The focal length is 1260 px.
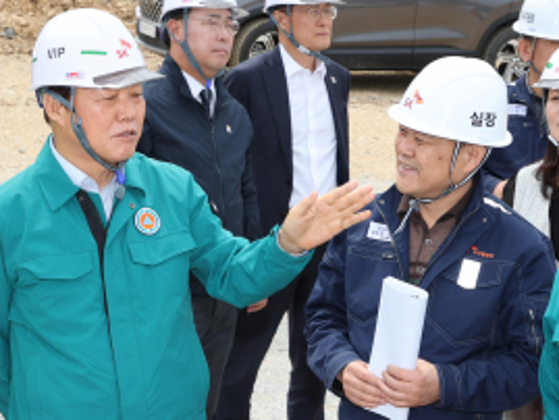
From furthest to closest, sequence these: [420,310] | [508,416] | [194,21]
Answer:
[194,21] > [508,416] > [420,310]

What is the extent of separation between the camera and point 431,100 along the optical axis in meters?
3.81

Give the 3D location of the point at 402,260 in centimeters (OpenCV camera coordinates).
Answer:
(37, 16, 388)

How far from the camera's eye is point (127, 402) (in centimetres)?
368

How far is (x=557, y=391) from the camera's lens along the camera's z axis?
3487 millimetres

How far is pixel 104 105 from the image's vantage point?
377cm

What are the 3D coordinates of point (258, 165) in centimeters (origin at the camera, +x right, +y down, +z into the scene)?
(-10, -21, 605)

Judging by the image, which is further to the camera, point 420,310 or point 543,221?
point 543,221

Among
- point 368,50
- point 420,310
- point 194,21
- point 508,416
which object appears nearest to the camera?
point 420,310

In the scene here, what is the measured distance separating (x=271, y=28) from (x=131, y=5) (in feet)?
13.2

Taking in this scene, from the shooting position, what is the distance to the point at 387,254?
3897 millimetres

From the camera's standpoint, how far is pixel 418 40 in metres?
15.7

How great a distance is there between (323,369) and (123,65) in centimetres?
112

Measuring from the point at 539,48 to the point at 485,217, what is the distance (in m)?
2.19

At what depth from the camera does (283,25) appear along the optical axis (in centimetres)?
617

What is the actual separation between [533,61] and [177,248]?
264 centimetres

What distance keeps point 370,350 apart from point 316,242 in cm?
47

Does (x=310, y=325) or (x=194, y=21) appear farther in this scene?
(x=194, y=21)

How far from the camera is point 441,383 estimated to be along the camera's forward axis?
3.67 metres

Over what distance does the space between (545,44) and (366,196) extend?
2.60 metres

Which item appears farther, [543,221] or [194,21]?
[194,21]

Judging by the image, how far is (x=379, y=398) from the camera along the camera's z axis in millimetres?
3720

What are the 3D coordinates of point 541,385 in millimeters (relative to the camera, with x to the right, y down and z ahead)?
(735, 494, 3562)
